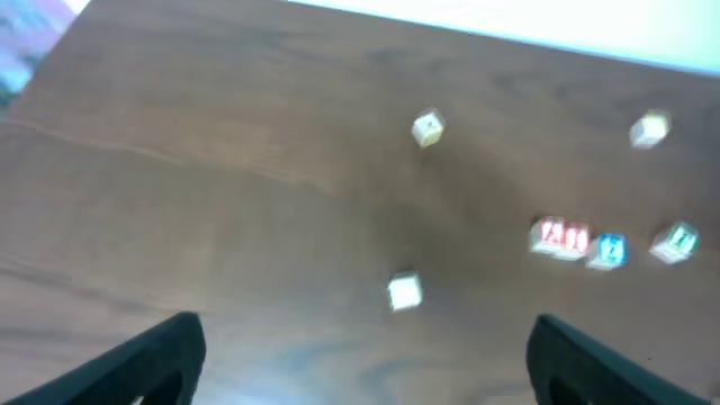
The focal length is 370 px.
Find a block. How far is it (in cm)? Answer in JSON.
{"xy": [429, 125], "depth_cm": 50.3}
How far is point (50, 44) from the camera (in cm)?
59.9
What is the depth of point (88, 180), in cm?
48.8
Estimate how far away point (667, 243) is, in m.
0.455
